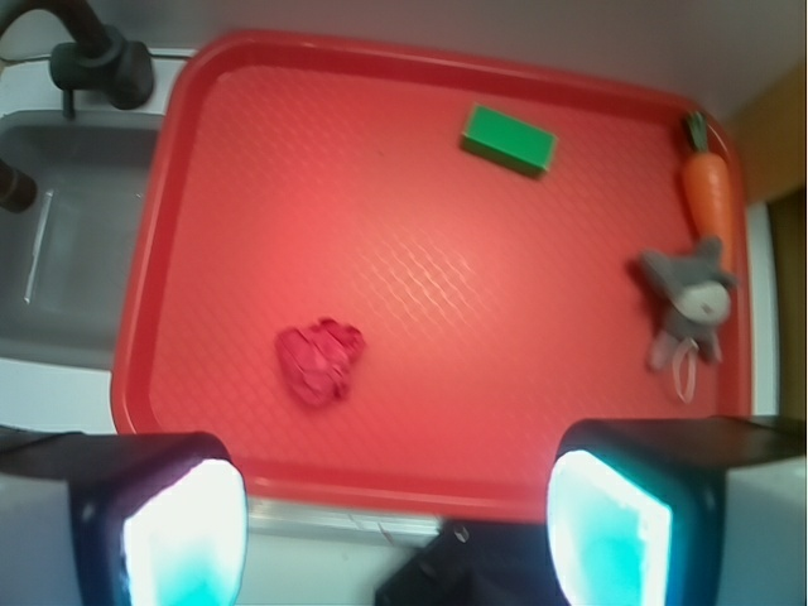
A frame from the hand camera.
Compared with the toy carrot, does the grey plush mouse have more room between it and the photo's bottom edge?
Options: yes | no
no
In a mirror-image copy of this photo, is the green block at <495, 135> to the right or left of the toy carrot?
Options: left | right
right
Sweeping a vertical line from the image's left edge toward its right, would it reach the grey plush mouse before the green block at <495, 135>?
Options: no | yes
no
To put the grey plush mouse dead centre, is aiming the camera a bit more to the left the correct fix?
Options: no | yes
no
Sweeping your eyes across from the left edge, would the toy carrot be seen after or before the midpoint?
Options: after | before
after
